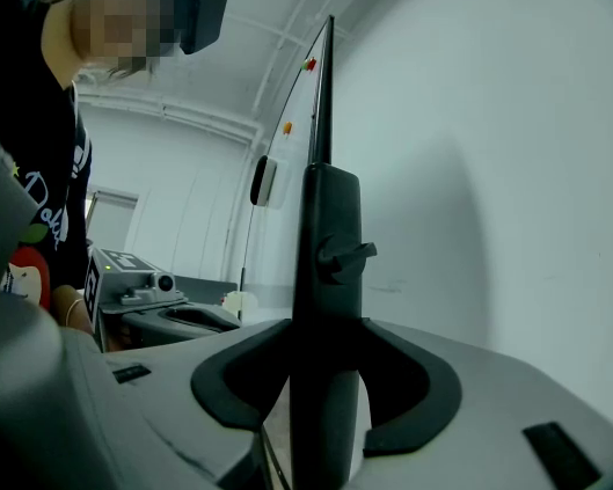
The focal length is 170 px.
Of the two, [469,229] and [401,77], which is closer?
[469,229]

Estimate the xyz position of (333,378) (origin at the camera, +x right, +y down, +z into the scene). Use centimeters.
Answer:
(1.3, 7.7, 8.9)

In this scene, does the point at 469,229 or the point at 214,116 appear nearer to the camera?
the point at 469,229

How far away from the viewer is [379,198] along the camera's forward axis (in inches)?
18.07

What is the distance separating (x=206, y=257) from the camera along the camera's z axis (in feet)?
5.524

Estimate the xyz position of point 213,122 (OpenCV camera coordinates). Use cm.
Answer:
(-106.5, -132.3, 160.5)

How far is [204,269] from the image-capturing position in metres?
1.665

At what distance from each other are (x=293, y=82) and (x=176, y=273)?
2.294 metres

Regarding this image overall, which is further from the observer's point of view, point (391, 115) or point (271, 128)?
point (271, 128)

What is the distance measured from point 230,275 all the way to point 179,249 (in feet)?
1.877

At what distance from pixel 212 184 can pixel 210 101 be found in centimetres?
111.0

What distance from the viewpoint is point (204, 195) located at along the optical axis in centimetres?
172.9

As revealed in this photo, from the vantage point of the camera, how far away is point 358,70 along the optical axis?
2.308 feet

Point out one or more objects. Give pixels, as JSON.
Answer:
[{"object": "small knob", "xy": [345, 253]}]

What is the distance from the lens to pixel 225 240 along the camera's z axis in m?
1.759

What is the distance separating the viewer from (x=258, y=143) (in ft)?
5.956

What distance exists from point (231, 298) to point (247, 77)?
2435 mm

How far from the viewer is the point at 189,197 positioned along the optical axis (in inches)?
65.78
